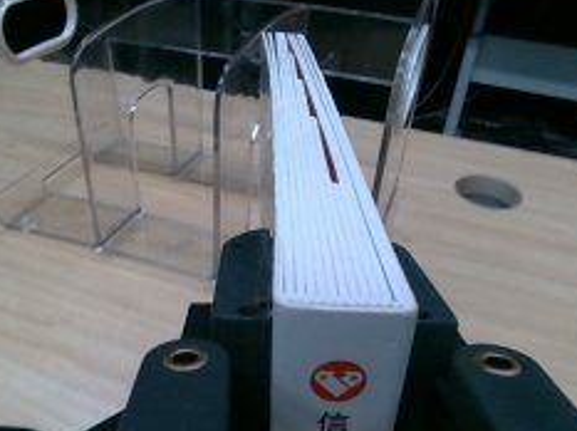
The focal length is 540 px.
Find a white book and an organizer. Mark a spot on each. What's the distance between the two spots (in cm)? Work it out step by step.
White book: pixel (345, 305), depth ≈ 6.9 cm
Organizer: pixel (107, 68), depth ≈ 29.2 cm
Gap across the image ≈ 14.6 cm
Depth gap = 29.2 - 6.9 = 22.3 cm
Total distance = √(gap across the image² + depth gap²) = √(14.6² + 22.3²) = 26.7 cm
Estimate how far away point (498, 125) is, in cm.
196.8
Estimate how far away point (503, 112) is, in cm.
199.3
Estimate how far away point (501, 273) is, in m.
0.333
